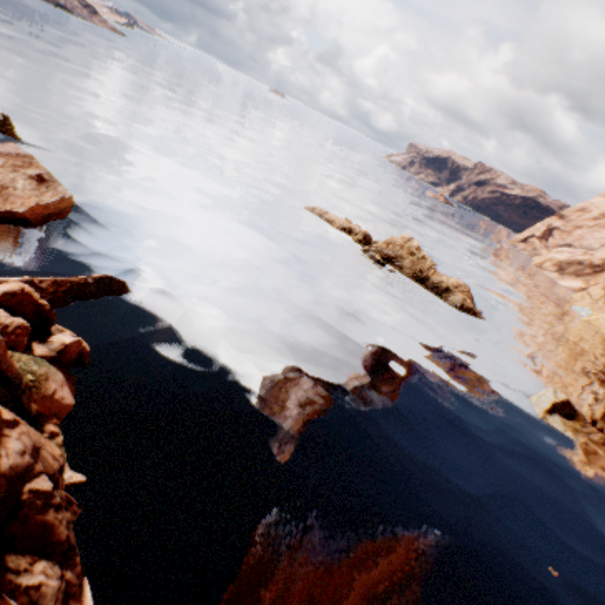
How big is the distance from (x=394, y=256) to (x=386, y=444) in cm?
2669

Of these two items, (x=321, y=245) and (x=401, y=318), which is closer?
(x=401, y=318)

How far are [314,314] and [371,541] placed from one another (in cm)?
1298

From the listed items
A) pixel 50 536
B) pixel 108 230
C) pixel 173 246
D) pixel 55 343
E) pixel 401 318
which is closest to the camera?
pixel 50 536

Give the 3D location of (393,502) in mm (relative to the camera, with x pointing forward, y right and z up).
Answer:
(15434, 2491, -5582)

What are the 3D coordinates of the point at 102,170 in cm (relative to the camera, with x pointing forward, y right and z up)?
(2924, -1145, 757)

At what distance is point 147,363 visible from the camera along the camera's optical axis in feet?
50.2

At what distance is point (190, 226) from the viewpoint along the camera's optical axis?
28.0 metres

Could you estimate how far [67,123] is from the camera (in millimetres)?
34551

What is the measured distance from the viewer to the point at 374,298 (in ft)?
107

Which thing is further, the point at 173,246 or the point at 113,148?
the point at 113,148

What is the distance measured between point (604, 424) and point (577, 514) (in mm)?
13877

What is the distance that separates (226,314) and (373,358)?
23.9ft

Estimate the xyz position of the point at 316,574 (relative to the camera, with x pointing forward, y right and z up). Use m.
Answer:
(11.79, 0.26, -5.82)

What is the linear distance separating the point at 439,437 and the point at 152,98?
5789 cm

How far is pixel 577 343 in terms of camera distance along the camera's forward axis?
5189cm

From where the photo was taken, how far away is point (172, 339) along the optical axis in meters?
17.1

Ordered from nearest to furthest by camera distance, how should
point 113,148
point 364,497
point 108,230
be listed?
point 364,497
point 108,230
point 113,148

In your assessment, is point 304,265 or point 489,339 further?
point 489,339

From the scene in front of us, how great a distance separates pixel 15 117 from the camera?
30219 mm

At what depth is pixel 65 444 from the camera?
11.3 metres

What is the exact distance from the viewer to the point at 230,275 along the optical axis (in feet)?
80.9

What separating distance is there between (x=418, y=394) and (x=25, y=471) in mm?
17291
